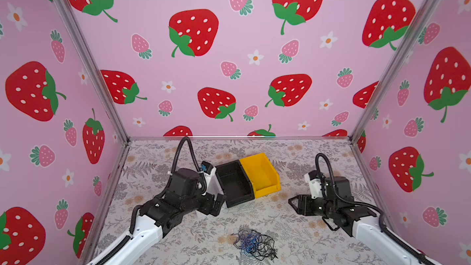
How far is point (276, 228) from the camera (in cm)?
93.2
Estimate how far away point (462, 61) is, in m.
0.699
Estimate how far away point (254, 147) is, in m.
1.206
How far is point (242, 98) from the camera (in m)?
1.104
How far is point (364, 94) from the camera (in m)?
1.085
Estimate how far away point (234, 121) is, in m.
1.204
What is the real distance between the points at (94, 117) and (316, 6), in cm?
93.8
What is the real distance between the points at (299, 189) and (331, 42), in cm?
59.3
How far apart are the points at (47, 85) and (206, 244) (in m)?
0.733
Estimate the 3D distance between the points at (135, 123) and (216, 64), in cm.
50.8
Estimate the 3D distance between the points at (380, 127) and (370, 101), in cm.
12.9
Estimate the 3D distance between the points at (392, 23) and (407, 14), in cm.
4.7
